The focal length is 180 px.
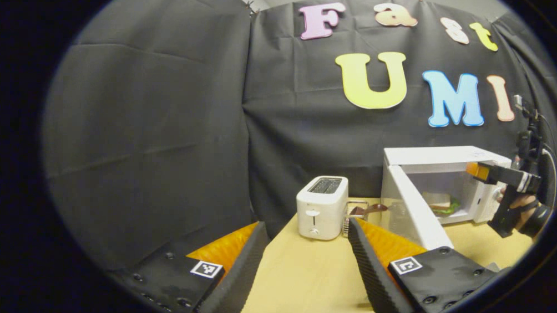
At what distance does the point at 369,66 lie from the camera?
662mm

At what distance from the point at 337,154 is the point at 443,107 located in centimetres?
60.7

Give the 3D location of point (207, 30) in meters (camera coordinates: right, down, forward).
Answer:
(-0.386, -0.686, 0.611)

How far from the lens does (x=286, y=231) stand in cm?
56.7

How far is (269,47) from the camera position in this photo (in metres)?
0.844

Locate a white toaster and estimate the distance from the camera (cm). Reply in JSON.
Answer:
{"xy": [323, 207], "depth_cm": 46.2}

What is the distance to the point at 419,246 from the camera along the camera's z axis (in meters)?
0.072

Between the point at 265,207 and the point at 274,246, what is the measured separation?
20.19 inches

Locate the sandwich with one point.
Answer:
[441,205]

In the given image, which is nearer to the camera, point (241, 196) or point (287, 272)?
point (287, 272)

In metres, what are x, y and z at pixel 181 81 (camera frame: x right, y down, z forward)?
(-0.399, -0.320, 0.569)

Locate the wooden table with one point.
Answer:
(309, 284)

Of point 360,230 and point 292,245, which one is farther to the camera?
point 292,245

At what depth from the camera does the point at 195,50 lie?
588mm

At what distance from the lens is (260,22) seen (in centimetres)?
84.4

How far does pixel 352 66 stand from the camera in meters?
0.687

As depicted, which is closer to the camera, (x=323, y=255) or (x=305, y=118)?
(x=323, y=255)

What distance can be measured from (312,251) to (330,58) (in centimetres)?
92.8

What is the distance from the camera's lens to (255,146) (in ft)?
3.028

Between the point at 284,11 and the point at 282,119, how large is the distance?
0.842 m
